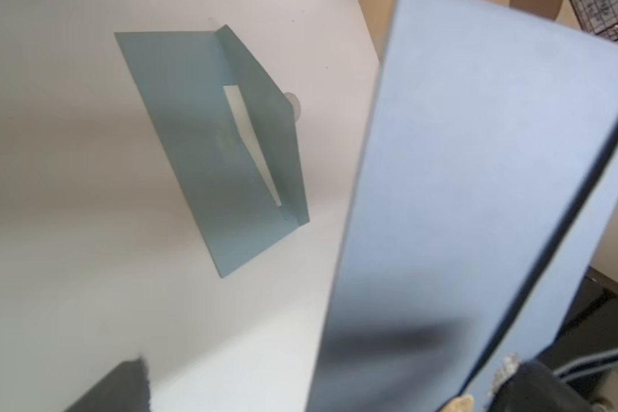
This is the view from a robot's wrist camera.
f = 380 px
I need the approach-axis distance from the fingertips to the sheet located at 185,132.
10.3 in
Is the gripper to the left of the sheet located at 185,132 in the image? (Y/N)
N
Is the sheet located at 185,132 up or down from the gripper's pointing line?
down
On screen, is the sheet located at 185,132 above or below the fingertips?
above
